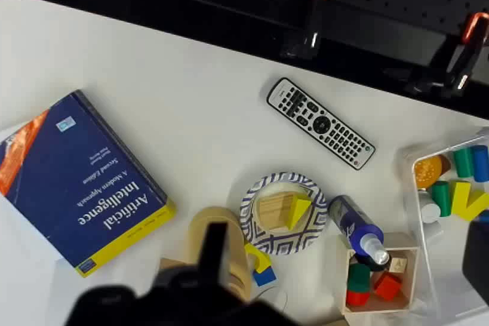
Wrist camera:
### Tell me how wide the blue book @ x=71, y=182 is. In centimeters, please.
24.1 cm

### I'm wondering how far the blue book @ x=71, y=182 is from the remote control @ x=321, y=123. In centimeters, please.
40.4 cm

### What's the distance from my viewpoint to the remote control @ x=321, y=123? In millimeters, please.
721 mm

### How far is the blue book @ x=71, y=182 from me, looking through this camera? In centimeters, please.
67.3 cm

